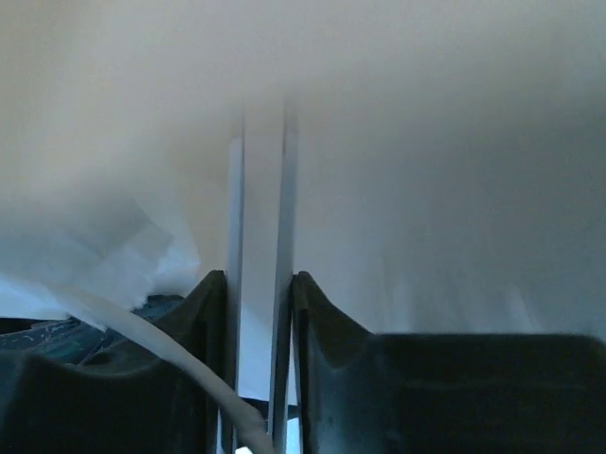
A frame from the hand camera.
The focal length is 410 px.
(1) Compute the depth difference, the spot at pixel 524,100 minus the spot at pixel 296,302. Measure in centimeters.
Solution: 3.7
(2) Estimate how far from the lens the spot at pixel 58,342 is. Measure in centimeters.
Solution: 15.9
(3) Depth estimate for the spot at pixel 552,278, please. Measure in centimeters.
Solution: 14.7
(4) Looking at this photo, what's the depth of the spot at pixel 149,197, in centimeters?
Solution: 18.6
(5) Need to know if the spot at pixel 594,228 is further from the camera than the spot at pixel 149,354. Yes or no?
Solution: Yes
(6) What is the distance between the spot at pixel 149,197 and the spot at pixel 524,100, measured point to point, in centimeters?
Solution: 15.5
